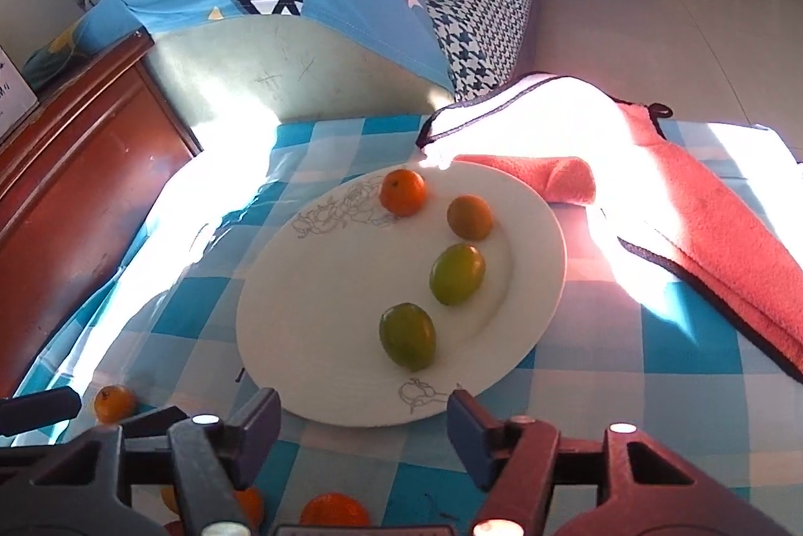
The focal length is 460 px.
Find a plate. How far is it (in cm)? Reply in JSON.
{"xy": [318, 320], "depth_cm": 28.1}
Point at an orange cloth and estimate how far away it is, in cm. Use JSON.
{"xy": [741, 258], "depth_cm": 17.1}
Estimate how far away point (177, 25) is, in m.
0.404
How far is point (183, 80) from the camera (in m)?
0.466
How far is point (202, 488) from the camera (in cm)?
6.7
